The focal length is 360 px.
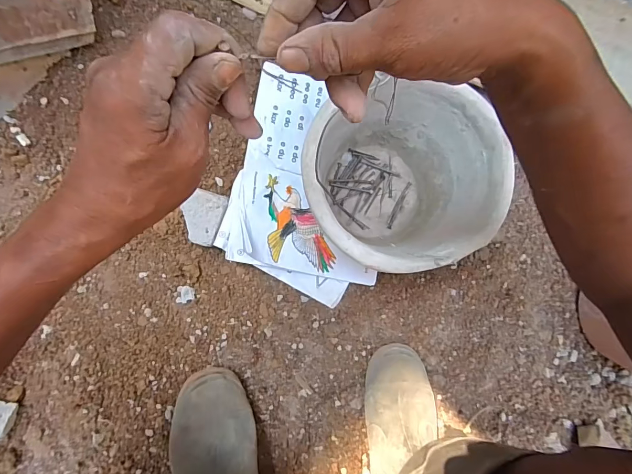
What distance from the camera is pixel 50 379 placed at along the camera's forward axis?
19.33 inches

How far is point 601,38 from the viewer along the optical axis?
1.882 feet

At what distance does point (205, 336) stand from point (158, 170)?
392 millimetres

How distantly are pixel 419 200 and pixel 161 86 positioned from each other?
0.479m

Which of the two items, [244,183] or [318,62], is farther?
[244,183]

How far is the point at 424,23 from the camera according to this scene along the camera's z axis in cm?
16.3

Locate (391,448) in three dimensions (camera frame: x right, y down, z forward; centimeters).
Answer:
(10.2, 28.7, 49.5)

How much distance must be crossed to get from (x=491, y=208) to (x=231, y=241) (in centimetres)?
34.4

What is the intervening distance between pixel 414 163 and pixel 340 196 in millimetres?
132

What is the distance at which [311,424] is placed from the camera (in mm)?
553

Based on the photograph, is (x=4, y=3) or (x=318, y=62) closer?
(x=318, y=62)

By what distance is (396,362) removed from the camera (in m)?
0.536

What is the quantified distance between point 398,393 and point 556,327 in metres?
0.306

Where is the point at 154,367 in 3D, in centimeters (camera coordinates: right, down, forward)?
(-22.8, 18.5, 51.4)

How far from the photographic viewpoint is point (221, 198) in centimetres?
51.8

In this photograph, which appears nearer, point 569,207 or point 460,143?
point 569,207

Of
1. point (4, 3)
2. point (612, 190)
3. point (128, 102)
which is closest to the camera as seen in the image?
point (128, 102)

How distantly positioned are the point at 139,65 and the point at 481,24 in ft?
0.513

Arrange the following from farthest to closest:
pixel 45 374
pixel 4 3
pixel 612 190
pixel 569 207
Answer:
1. pixel 45 374
2. pixel 4 3
3. pixel 569 207
4. pixel 612 190

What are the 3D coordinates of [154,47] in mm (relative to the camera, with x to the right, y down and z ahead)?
(-76, -90, 172)

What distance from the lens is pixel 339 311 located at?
572mm

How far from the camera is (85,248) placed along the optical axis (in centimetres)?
20.0

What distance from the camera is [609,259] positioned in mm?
247
